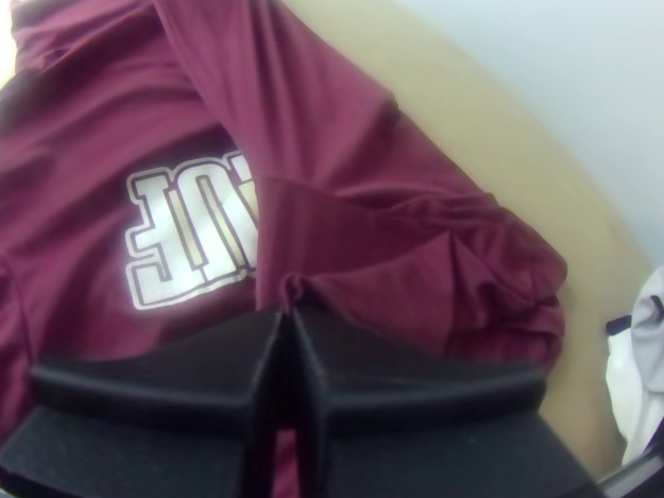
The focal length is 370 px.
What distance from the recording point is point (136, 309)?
16.2cm

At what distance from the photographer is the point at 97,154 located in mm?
198

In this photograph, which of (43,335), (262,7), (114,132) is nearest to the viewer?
(43,335)

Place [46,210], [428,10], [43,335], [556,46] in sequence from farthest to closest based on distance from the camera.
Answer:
[428,10] > [556,46] > [46,210] > [43,335]

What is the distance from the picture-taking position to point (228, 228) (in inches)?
7.97

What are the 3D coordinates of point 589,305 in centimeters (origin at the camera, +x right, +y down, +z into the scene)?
(23.9, 5.7, 27.4)

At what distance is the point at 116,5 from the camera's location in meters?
0.260

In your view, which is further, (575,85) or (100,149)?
(575,85)

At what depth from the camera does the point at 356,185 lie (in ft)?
0.758

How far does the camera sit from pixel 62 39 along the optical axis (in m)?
0.222

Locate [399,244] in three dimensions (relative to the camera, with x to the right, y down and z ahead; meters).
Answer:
(0.040, -0.002, 0.214)

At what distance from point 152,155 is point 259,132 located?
0.074 metres

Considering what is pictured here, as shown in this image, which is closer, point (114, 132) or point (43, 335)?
point (43, 335)

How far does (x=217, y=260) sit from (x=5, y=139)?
0.622 ft

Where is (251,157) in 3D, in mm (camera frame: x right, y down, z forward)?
(-52, -59, 227)

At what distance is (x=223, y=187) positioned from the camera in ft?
0.713

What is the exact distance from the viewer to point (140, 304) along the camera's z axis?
16.4 centimetres

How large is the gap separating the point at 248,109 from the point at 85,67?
0.496ft

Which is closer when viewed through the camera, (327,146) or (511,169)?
(327,146)

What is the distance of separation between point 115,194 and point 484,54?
1.804ft

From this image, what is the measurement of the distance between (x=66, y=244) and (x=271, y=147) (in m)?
0.144

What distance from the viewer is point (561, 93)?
428 millimetres

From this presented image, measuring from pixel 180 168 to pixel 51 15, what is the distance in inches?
11.06
